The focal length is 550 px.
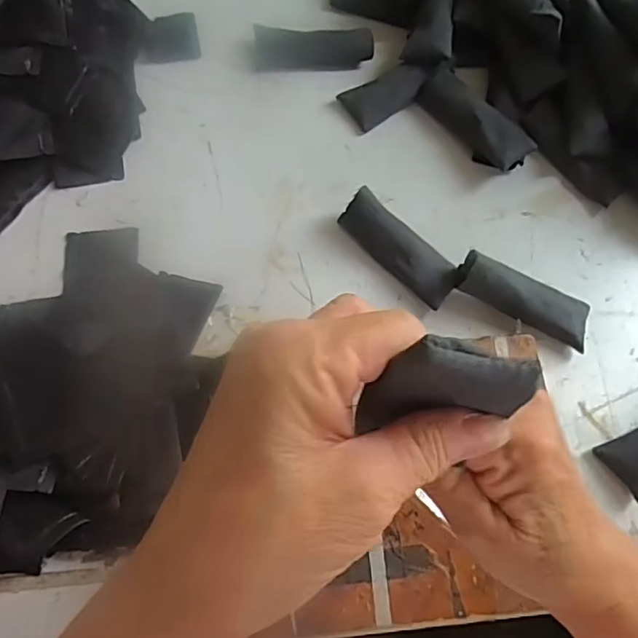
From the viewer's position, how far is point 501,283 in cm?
40.1

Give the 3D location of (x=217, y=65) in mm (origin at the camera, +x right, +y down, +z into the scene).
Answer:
(-94, -234, 506)

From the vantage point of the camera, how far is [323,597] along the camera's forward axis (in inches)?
13.12

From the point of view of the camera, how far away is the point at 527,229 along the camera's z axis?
1.488 ft

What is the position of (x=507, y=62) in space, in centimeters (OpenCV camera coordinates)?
(16.8, -22.8, 48.9)

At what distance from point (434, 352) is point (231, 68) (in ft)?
1.48

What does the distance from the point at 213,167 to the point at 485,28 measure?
0.907 feet

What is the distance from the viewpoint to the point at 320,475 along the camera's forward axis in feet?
0.46

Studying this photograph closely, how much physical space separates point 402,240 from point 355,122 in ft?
0.44

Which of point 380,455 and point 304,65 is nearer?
point 380,455

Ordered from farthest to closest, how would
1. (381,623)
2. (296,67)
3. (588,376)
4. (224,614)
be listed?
(296,67)
(588,376)
(381,623)
(224,614)

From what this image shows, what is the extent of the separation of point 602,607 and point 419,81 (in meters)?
0.42

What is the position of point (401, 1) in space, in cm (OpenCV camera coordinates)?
(8.0, -30.8, 53.4)

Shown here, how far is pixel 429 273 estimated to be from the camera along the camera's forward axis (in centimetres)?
41.9

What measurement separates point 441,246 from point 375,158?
0.10 m

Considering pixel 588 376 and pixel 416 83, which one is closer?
pixel 588 376

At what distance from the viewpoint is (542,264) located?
44.2 cm

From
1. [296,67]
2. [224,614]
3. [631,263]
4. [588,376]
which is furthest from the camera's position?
[296,67]

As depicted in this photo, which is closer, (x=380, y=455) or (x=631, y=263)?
(x=380, y=455)

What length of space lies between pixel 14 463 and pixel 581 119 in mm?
494

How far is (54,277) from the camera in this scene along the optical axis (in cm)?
42.1

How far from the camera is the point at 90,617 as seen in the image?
0.509 feet

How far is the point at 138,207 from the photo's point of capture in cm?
44.4
